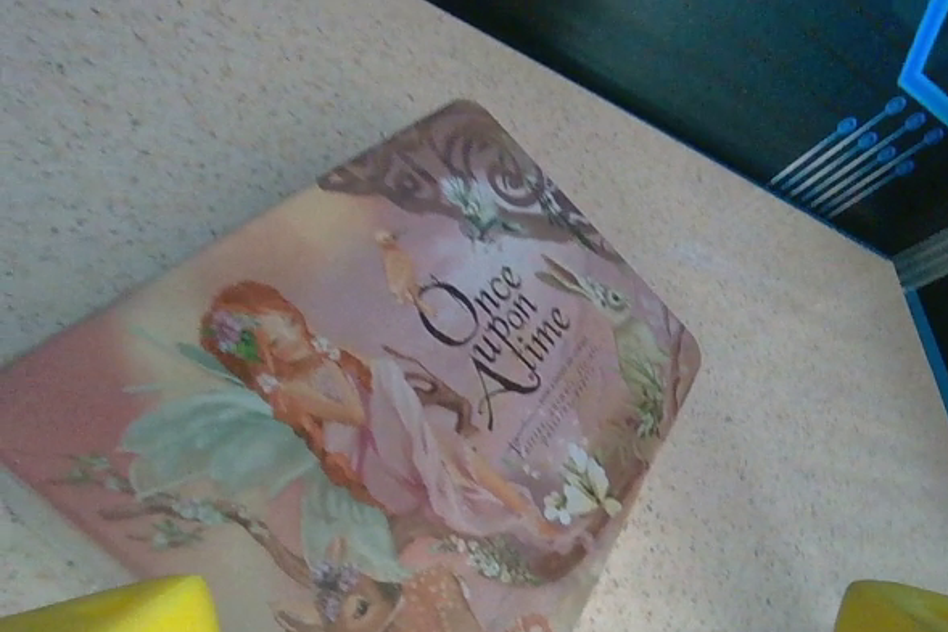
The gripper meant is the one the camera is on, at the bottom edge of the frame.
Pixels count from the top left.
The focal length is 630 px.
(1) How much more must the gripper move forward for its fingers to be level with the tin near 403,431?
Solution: 11 centimetres along the approach axis.
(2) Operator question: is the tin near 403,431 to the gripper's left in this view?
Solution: Yep.
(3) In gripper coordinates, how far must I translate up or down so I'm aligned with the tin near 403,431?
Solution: Move the gripper 4 centimetres down.
